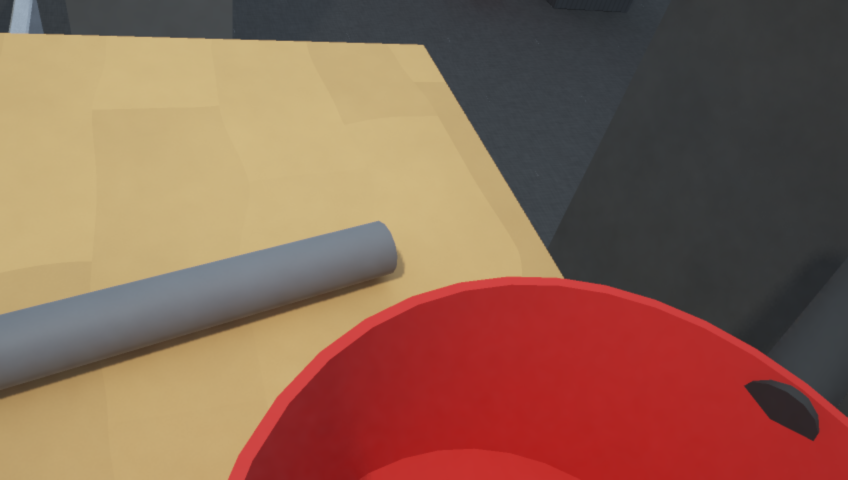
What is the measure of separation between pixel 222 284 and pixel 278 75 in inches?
7.53

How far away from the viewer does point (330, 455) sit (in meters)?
0.188

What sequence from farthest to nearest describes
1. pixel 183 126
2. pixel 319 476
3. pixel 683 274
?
1. pixel 683 274
2. pixel 183 126
3. pixel 319 476

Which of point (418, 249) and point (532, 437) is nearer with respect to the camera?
point (532, 437)

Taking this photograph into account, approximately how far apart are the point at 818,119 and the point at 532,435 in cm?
31.6

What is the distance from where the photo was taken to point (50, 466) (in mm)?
208

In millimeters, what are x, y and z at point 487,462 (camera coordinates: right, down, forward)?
(23, 82, 238)

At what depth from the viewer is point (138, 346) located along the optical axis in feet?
0.768

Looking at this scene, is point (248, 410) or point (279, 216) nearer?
point (248, 410)

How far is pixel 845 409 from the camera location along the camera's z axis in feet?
1.355

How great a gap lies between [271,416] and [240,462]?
0.037 feet

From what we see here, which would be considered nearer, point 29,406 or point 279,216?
point 29,406

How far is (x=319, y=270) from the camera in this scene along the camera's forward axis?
0.263 meters

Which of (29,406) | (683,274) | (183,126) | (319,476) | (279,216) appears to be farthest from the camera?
(683,274)

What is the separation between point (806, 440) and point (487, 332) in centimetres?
9.1

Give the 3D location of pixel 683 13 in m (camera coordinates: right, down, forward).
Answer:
(0.205, -0.179, 0.509)

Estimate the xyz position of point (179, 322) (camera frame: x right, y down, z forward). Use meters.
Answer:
(-0.090, 0.030, 0.237)

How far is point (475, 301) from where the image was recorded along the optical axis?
0.577ft

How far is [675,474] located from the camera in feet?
0.698

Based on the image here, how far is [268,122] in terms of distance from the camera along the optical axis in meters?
0.359

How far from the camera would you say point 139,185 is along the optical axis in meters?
0.304

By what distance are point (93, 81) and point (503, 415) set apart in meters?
0.285

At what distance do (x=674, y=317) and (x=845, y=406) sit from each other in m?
0.317
